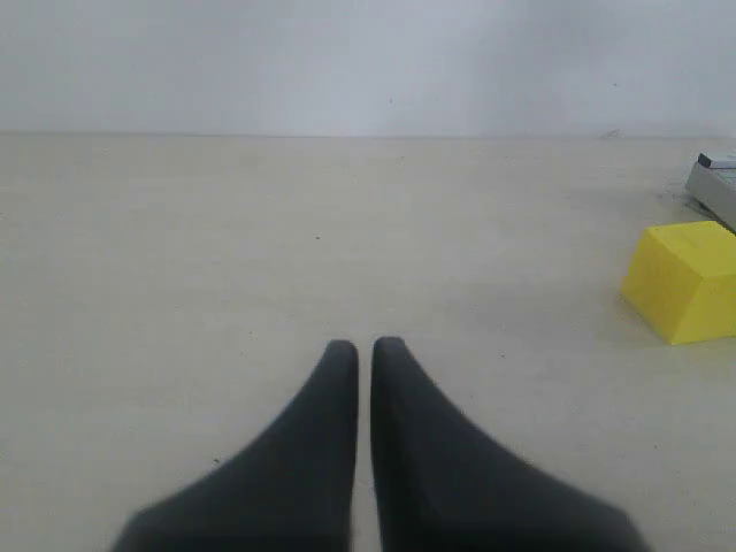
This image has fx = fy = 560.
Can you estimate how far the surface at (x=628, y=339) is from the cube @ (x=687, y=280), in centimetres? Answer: 5.5 centimeters
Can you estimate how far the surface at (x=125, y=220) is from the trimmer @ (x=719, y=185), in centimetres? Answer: 54.5 centimeters
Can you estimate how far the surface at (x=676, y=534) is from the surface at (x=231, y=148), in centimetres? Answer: 53.9 centimeters
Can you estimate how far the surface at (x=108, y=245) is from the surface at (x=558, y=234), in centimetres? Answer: 38.7 centimeters
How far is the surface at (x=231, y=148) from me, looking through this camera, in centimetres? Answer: 64.3 centimeters
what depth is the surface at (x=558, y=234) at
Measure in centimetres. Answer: 51.0 centimeters
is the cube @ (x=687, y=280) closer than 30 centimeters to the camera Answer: Nope
